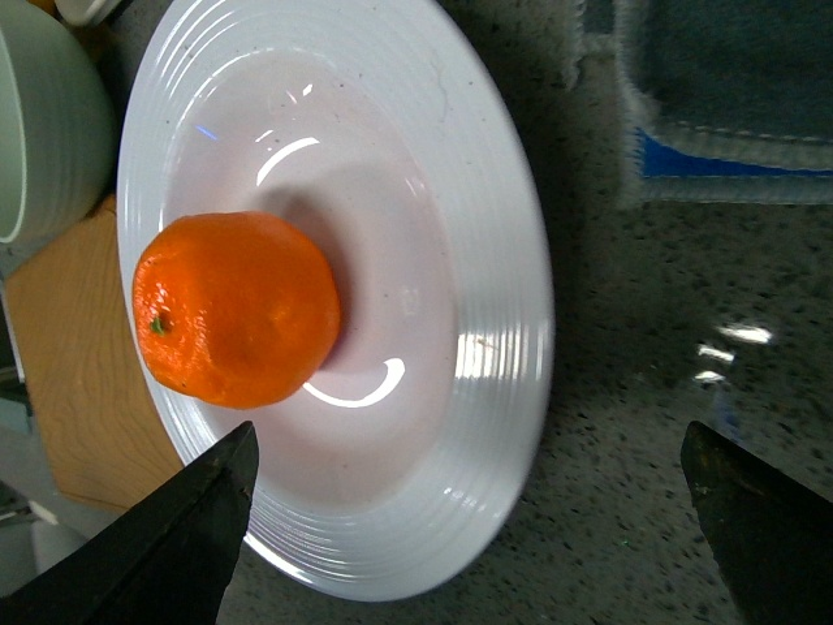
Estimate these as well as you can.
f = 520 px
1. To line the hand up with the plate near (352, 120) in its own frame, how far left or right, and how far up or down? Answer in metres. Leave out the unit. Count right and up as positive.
-0.030, 0.040
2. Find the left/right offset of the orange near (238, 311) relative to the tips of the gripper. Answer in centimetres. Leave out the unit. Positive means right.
-6.3
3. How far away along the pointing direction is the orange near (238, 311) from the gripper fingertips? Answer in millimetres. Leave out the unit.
64
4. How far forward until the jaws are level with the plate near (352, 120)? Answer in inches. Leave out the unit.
4.2
